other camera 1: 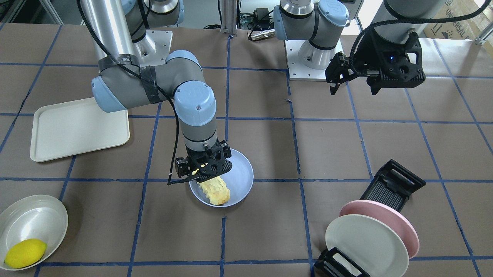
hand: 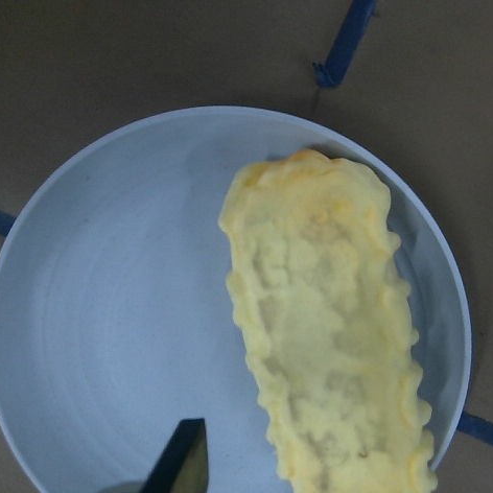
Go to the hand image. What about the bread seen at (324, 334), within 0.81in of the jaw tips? No.
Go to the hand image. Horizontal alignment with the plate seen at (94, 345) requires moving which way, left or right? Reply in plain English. Relative to the gripper, the plate seen at (94, 345) is on the left.
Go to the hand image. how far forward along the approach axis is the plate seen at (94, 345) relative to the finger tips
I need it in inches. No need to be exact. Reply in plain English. In the gripper's forward direction, the gap from the tips to the plate seen at (94, 345) measures 2in.
